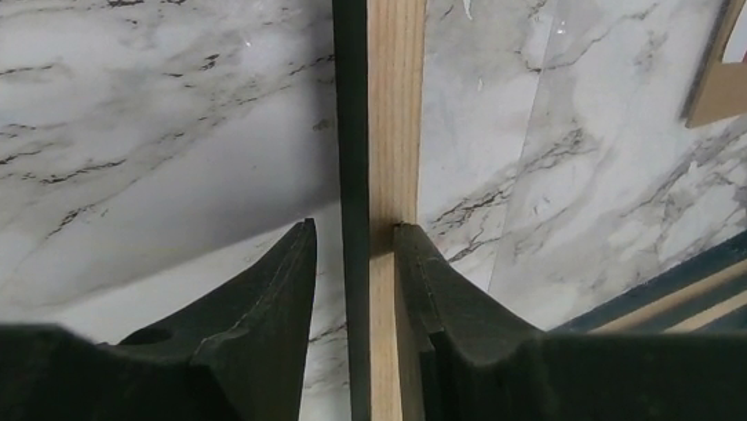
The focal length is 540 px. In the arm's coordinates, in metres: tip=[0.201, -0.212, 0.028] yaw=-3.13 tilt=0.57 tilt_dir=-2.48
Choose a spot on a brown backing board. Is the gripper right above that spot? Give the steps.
Brown backing board: pixel (728, 90)
Where the gripper would land: (350, 227)
Offset right in the image ≈ 0.174 m
Offset up in the image ≈ 0.006 m
Image right, in the arm's axes = (cos(yaw), sin(yaw)) = (cos(-3.13), sin(-3.13)) = (-1.000, -0.012)
Image up, in the arm's axes = (-sin(yaw), cos(yaw)) = (0.012, -1.000)
Move = offset right · image right + offset up · image up = 0.174 · (-1.000, -0.012) + 0.006 · (0.012, -1.000) = (-0.174, -0.008) m
Target = tip + move = (0.201, -0.212) + (-0.174, -0.008) = (0.027, -0.220) m
Distance to move = √((-0.174)² + (-0.008)²) = 0.174 m
Lined up (within 0.02 m)? 0.174 ≥ 0.02, so no
